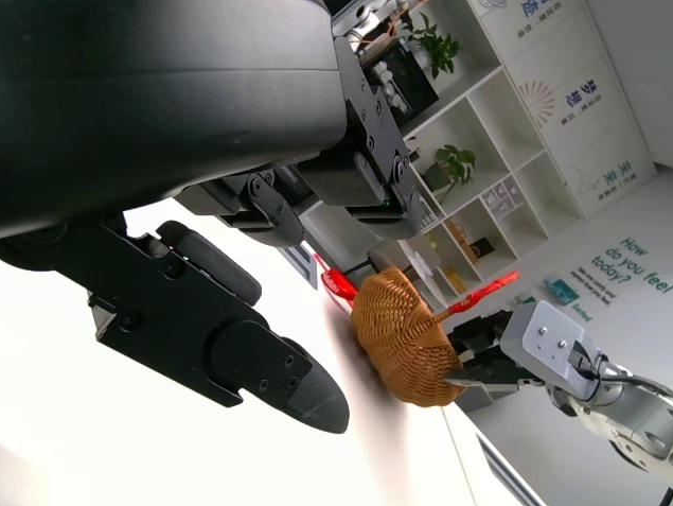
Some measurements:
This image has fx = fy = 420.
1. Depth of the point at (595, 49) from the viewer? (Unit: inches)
About 125.4 inches.
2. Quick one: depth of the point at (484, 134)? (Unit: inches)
About 141.3 inches.
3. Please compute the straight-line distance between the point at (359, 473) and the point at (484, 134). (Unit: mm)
About 3667 millimetres.
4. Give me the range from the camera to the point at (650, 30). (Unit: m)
About 2.756 metres.
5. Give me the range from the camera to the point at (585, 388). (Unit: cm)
About 34.7 centimetres.
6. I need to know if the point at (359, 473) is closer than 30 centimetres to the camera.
No.
